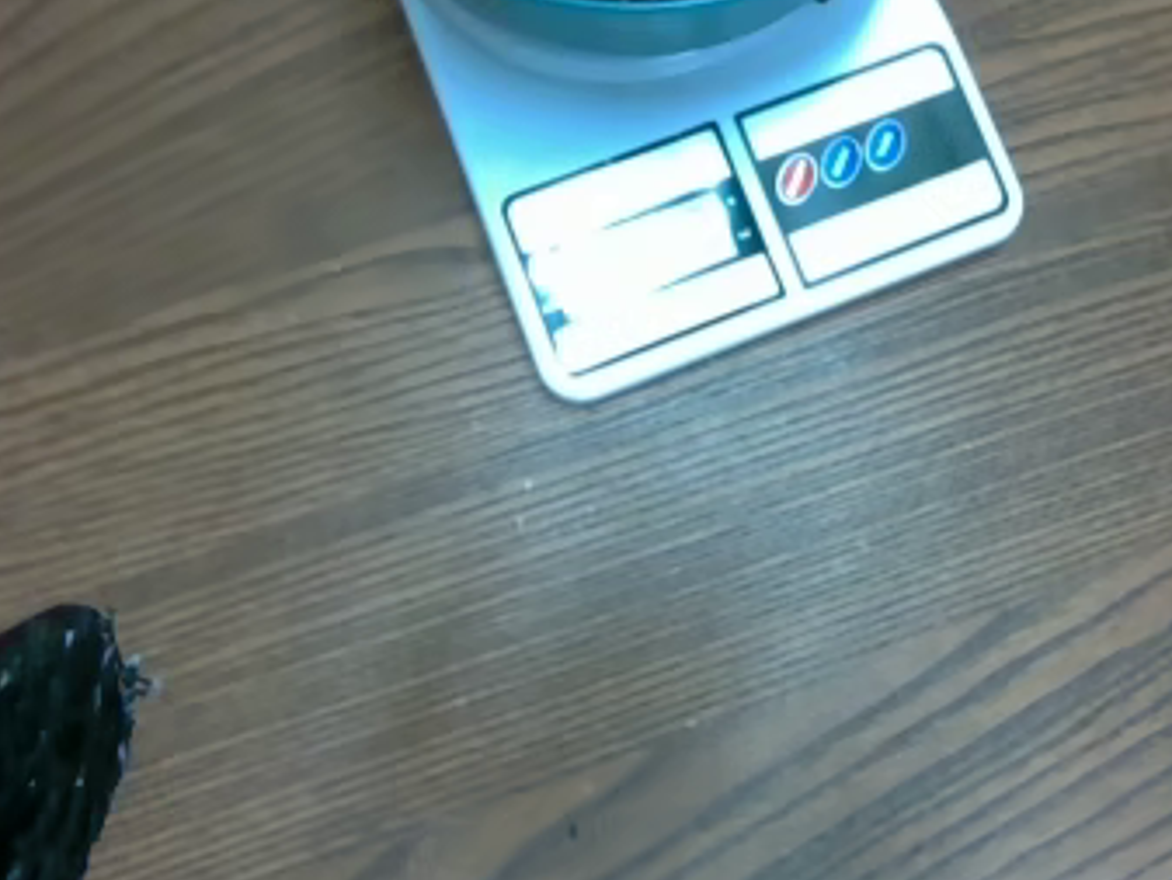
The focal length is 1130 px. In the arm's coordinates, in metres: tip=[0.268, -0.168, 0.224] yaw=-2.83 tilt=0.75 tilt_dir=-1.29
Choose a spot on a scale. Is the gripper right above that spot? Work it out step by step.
Scale: pixel (725, 186)
Going straight down, the gripper lands at: (646, 631)
Gap right in the image: about 0.021 m
Gap up in the image: about 0.124 m
Image right, in the arm's axes = (cos(yaw), sin(yaw)) = (cos(-2.83), sin(-2.83)) = (-0.952, -0.307)
Image up, in the arm's axes = (-sin(yaw), cos(yaw)) = (0.307, -0.952)
Move = gap right * image right + gap up * image up = 0.021 * (-0.952, -0.307) + 0.124 * (0.307, -0.952) = (0.018, -0.124) m
Goal = tip + move = (0.268, -0.168) + (0.018, -0.124) = (0.286, -0.292) m
Length of the move = sqrt(0.018^2 + (-0.124)^2) = 0.125 m
Lined up (within 0.02 m)? 0.125 >= 0.02, so no
